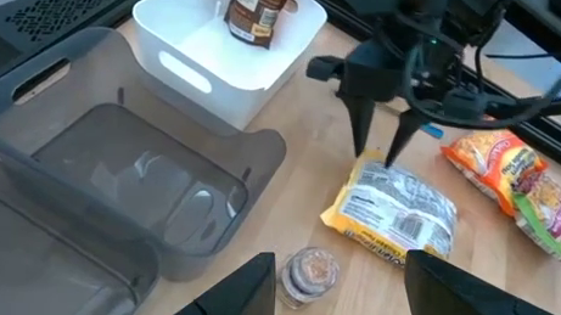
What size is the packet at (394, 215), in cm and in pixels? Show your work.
Actual size ≈ 13.3 cm
Endpoints: (346, 184), (450, 251)
Size in pixels = √((450 − 346)² + (251 − 184)²) = 124 px
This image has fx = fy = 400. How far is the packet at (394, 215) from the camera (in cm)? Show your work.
Depth = focal length × actual size ÷ size in pixels = 400 × 13.3 ÷ 124 = 42.9 cm
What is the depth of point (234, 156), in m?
0.379
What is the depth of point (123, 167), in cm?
36.0
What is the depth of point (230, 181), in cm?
39.3
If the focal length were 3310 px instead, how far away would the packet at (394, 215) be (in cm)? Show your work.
Depth = focal length × actual size ÷ size in pixels = 3310 × 13.3 ÷ 124 = 355.0 cm
